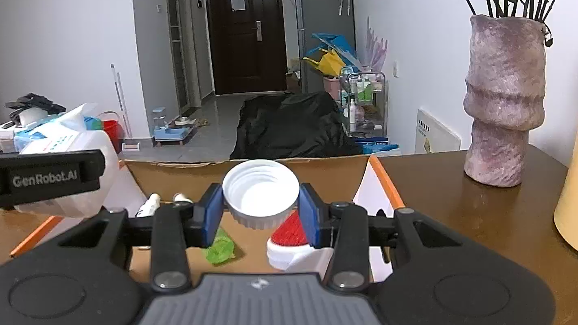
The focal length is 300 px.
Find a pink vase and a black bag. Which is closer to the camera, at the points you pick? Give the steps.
Pink vase: at (505, 80), depth ≈ 29.4 cm
Black bag: at (285, 126), depth ≈ 147.1 cm
Depths: 29.4 < 147.1
Answer: pink vase
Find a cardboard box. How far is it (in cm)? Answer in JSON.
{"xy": [336, 178], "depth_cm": 35.5}
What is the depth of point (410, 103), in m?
1.419
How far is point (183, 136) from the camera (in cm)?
282.4
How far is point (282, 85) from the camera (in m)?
4.723
